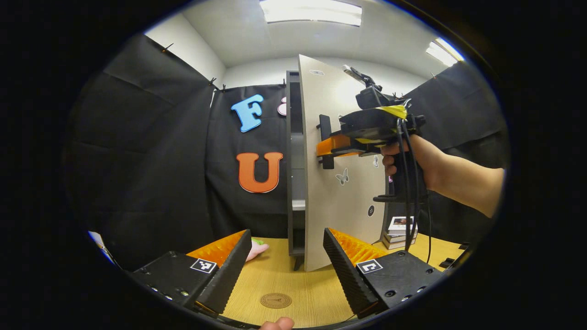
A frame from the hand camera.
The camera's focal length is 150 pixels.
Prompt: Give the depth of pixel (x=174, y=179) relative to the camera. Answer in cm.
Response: 65.2

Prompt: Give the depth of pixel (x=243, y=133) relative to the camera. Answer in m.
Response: 1.004

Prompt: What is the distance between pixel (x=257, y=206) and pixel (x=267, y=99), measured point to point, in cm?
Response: 92.8

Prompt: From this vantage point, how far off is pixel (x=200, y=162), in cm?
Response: 86.0

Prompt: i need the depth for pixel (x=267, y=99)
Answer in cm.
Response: 105.2

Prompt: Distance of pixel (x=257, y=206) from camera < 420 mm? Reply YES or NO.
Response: NO.

